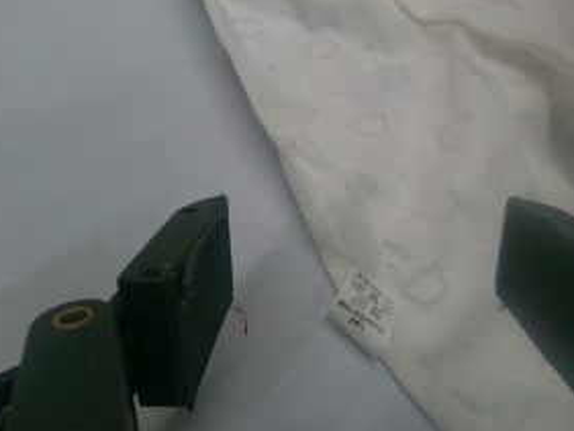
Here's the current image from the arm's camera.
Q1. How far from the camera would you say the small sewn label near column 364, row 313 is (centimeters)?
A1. Approximately 13.3 centimeters.

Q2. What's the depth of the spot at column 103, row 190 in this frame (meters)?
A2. Approximately 0.139 meters.

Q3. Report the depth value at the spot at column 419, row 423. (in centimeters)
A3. Approximately 12.7 centimeters.

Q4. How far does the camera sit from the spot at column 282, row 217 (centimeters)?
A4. Approximately 14.9 centimeters.

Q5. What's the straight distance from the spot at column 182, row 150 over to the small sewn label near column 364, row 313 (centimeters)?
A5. Approximately 8.1 centimeters.

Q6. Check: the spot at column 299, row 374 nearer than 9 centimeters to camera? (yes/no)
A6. No.

